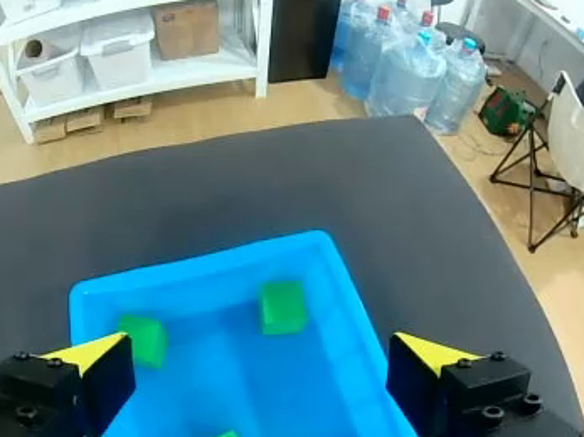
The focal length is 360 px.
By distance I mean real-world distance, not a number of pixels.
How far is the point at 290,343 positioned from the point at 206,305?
68 millimetres

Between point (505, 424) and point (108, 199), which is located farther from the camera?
point (108, 199)

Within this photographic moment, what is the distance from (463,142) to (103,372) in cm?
175.3

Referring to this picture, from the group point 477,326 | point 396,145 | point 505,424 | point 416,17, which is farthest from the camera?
point 416,17

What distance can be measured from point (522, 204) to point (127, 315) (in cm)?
164.2

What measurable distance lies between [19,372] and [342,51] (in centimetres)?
178.0

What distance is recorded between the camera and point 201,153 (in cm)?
35.9

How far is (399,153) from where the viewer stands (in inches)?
15.47

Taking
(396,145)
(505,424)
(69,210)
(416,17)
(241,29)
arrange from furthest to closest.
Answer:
(241,29)
(416,17)
(396,145)
(69,210)
(505,424)

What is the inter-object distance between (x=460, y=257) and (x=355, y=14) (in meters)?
1.502

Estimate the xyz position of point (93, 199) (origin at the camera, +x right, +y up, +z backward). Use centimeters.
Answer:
(-19.5, 1.9, -31.1)

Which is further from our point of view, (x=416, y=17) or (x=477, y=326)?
(x=416, y=17)

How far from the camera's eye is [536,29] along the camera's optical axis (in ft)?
5.862

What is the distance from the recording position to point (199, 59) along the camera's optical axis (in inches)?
57.64

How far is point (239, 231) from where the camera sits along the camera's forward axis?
1.015ft

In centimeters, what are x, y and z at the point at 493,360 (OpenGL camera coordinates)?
(5.9, -4.1, -8.5)

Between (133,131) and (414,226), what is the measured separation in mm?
1365

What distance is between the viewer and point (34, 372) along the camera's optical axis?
7.0 cm

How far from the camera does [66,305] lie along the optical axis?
0.813ft

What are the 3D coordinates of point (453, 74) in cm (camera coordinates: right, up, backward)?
(67.8, 59.5, -128.9)

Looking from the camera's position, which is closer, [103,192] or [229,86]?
[103,192]

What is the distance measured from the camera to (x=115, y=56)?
3.818ft

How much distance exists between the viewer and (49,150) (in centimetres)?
127.9
